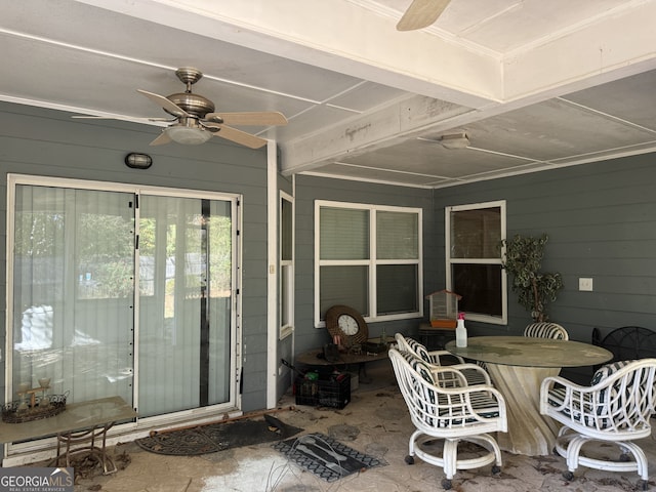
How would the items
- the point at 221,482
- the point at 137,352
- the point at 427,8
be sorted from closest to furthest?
1. the point at 427,8
2. the point at 221,482
3. the point at 137,352

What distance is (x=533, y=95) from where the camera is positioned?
8.18 feet

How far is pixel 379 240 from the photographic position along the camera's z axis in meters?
6.15

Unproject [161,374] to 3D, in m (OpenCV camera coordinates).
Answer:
(-1.45, 1.12, 4.00)

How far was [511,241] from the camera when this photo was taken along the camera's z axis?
541 cm

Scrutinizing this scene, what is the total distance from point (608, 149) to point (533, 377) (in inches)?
96.1

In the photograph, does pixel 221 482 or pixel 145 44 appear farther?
pixel 221 482

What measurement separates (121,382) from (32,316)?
2.86ft

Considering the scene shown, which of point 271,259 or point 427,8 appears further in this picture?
point 271,259

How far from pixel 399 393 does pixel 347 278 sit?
4.99ft

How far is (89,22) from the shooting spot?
87.3 inches

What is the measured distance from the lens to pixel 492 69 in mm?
2592

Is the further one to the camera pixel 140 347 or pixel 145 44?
pixel 140 347

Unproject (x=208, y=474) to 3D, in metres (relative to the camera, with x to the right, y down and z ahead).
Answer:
(-0.82, 1.57, 3.16)

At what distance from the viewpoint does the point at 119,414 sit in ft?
10.7

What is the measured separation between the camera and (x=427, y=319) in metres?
6.50

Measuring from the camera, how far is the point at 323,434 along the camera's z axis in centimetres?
390

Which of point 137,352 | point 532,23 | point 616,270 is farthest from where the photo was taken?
point 616,270

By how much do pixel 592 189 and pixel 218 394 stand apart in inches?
170

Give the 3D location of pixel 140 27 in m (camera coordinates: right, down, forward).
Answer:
(-0.92, -1.07, 2.25)

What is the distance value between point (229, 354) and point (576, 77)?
11.6 ft

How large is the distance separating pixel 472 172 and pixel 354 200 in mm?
1484

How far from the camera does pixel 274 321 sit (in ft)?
14.8
